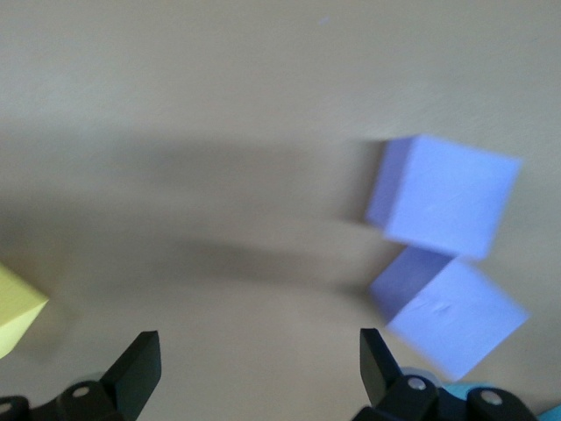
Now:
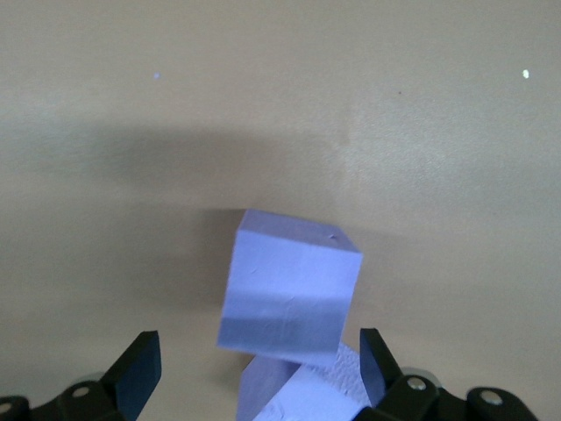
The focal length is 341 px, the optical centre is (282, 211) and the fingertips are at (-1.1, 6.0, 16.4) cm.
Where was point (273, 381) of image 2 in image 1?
[420, 276]
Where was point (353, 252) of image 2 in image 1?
[510, 159]
